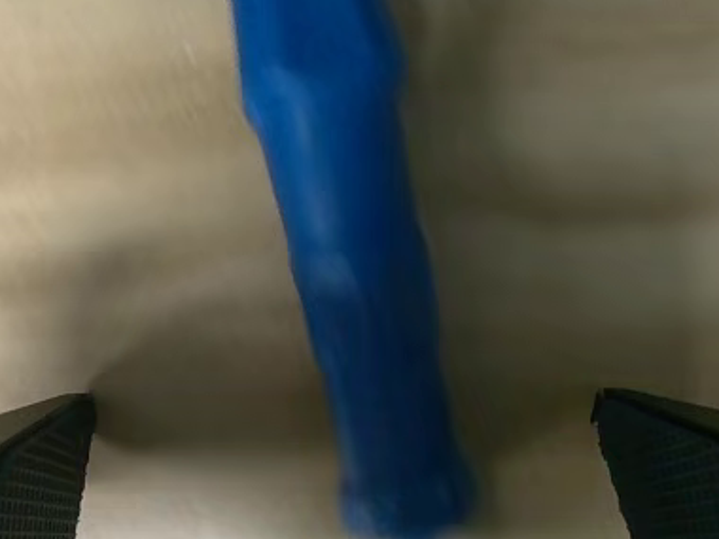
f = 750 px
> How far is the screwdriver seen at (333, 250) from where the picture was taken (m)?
0.094 m
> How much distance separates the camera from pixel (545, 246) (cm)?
10.5 cm
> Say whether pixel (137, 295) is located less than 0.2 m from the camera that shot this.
yep
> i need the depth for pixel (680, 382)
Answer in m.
0.107 m
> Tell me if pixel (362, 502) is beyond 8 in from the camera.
nope
